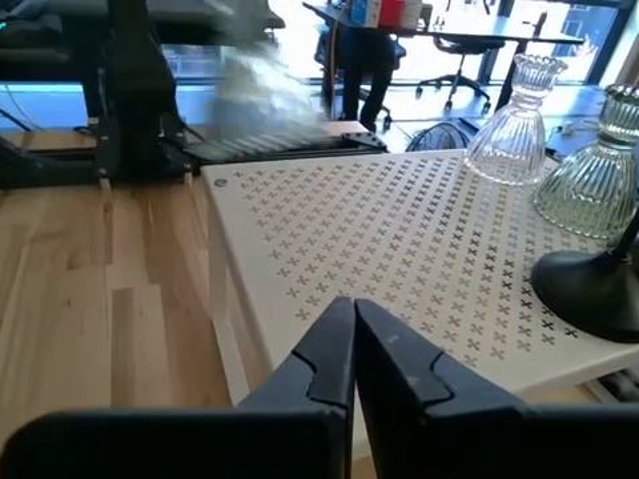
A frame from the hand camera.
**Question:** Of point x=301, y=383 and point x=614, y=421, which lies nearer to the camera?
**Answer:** Point x=614, y=421.

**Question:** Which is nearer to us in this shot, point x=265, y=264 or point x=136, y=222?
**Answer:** Point x=265, y=264.

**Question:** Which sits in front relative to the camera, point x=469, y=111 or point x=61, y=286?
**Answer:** Point x=61, y=286.

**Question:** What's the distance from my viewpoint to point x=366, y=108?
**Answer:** 293.7 cm.

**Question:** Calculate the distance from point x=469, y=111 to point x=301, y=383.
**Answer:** 389.2 cm.

